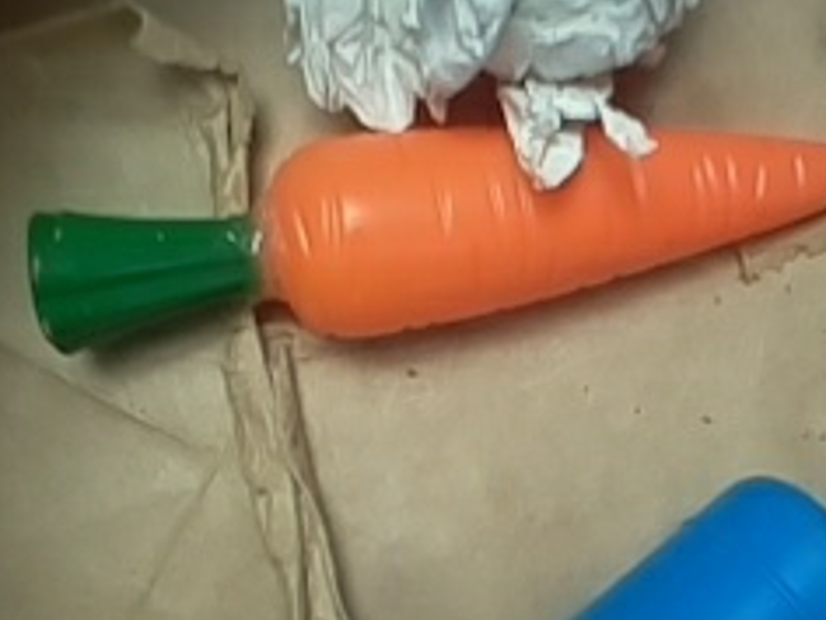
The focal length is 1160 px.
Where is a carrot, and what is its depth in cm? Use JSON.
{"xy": [379, 236], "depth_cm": 15.8}
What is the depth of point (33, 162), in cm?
17.4
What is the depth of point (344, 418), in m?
0.179
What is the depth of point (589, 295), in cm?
18.3
